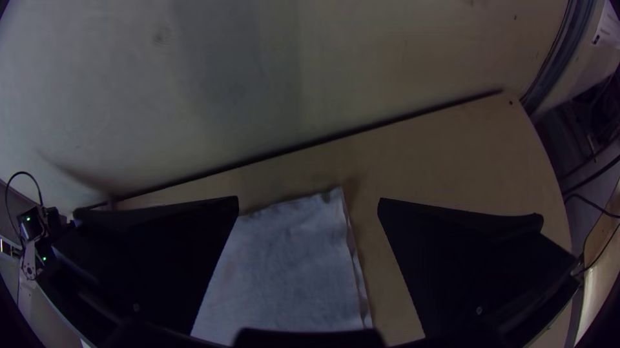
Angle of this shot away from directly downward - 24 degrees
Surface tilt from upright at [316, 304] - 89 degrees
